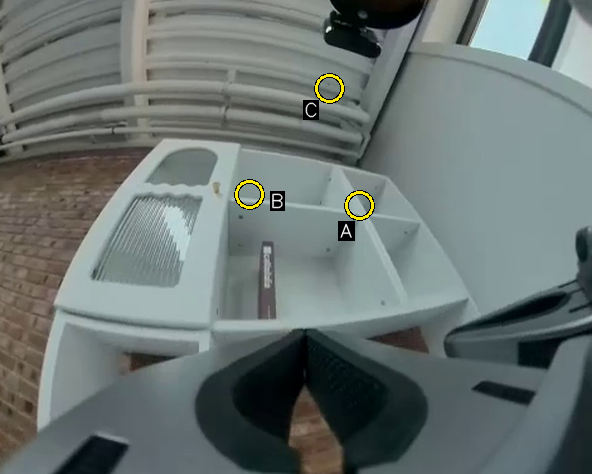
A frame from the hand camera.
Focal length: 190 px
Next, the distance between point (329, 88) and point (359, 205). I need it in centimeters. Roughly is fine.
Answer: 125 cm
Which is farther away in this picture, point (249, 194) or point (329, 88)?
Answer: Point (329, 88)
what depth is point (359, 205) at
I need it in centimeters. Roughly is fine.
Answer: 59 cm
